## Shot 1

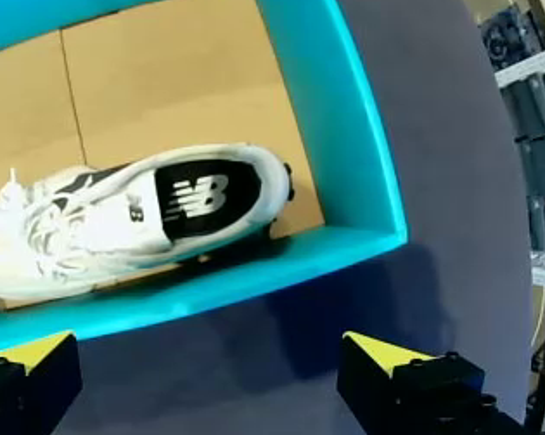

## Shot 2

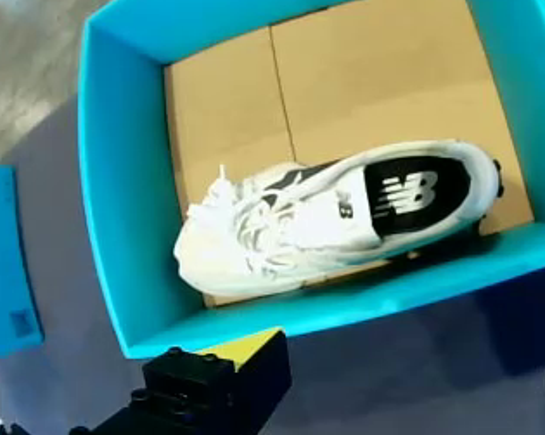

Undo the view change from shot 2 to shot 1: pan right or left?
left
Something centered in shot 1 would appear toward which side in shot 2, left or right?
right
